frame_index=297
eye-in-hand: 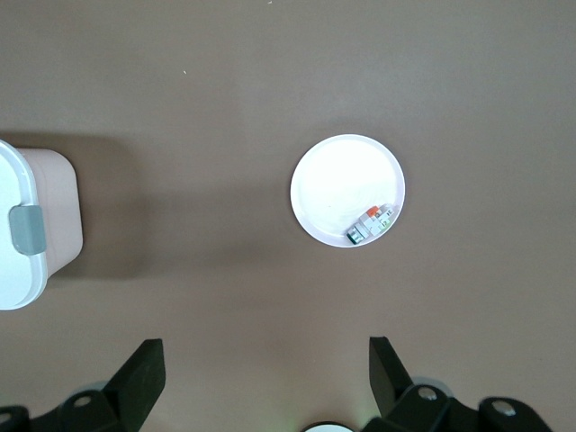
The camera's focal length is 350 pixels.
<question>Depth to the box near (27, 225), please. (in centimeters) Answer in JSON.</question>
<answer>{"value_cm": 44.4}</answer>
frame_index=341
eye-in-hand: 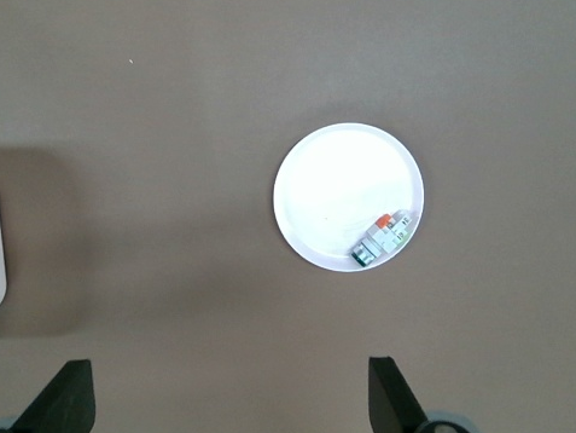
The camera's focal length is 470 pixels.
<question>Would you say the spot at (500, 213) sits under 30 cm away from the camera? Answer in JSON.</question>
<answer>{"value": false}</answer>
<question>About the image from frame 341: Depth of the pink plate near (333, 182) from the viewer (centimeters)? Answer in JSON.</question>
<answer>{"value_cm": 59.3}</answer>
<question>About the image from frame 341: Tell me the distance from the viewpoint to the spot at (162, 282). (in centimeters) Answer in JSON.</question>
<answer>{"value_cm": 61.5}</answer>
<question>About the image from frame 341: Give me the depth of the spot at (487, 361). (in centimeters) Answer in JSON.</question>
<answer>{"value_cm": 63.5}</answer>
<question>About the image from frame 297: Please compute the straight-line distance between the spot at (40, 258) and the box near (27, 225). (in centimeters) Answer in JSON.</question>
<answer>{"value_cm": 4.9}</answer>
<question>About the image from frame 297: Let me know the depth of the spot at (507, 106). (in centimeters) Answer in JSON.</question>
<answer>{"value_cm": 54.2}</answer>
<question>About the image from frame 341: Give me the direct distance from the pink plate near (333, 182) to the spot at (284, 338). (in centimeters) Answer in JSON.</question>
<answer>{"value_cm": 21.6}</answer>
